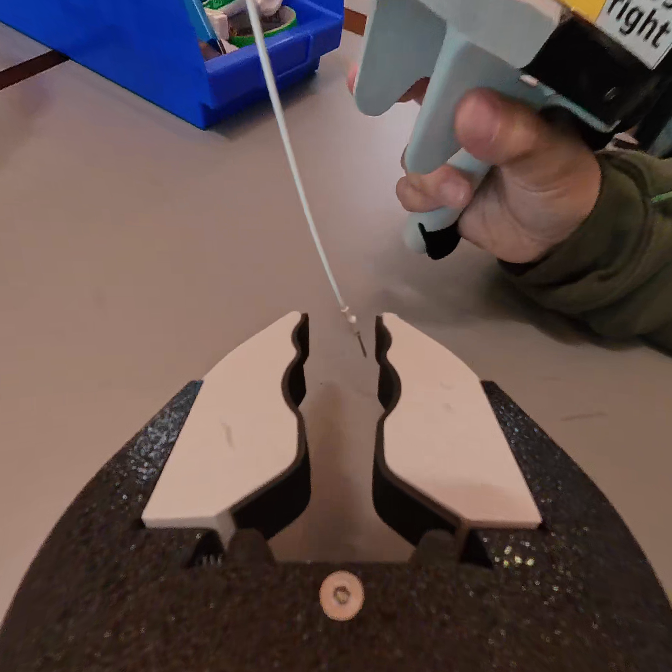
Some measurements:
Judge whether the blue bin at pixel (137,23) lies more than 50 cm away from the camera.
no
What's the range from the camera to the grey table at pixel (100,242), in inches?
Depth: 9.2 in.
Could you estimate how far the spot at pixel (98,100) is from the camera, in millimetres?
The camera is 317 mm from the spot at pixel (98,100).
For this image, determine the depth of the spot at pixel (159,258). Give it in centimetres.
That's 23.5 cm.
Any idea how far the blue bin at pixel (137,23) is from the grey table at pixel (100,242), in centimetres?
Approximately 16.8 cm.
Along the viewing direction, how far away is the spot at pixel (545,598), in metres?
The depth is 0.050 m.
